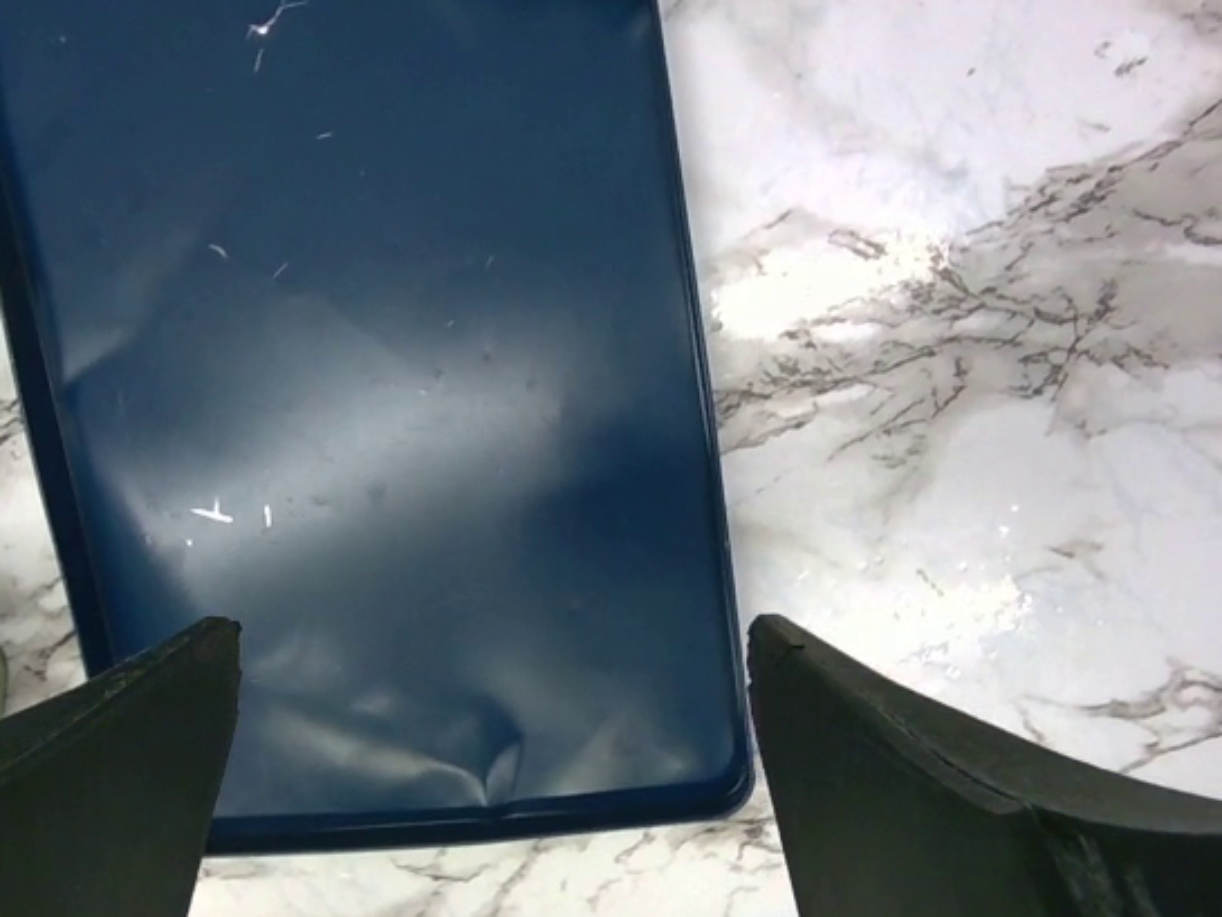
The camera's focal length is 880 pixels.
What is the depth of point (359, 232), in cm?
26.8
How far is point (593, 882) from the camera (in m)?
0.293
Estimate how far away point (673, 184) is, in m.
0.253
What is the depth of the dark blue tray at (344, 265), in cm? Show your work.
Physical size ~ 21.6 cm
Edge pixels: (32, 435), (702, 348)
Size in pixels = sqrt((702 - 32)**2 + (435 - 348)**2) = 676 px
Distance from the camera = focal length * physical size / size in pixels = 880 * 21.6 / 676 = 28.1 cm
